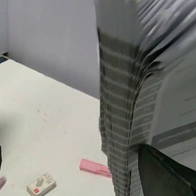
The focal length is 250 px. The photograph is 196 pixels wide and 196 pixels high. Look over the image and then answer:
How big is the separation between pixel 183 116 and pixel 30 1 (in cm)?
77.3

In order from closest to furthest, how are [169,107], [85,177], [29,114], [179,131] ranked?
[169,107], [179,131], [85,177], [29,114]

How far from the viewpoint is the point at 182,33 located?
99mm

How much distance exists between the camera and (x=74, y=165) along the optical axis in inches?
22.22

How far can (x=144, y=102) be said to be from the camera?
0.122 m

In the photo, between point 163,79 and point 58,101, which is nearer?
point 163,79

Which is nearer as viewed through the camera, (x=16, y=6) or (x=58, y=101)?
(x=58, y=101)

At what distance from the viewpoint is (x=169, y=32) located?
9.7cm

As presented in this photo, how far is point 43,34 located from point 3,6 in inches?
6.37

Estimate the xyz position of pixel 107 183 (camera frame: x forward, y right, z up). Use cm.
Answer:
(54.5, 2.1, -18.9)

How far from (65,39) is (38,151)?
39.3 cm

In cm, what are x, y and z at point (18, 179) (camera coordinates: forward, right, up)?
(50.3, -16.8, -17.1)

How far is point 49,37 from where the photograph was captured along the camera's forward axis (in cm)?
83.1

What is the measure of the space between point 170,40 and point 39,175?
0.487 meters

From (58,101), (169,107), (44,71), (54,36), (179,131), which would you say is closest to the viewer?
(169,107)

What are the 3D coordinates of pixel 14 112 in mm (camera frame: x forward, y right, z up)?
(666, -228, -39)

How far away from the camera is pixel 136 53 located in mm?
102

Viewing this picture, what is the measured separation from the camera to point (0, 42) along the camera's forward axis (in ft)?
2.887

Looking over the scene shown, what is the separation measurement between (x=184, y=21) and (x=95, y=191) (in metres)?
0.483

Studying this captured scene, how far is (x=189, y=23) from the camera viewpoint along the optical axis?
0.097 m

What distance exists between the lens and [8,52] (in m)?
0.942

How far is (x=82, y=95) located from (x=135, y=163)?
0.641 metres
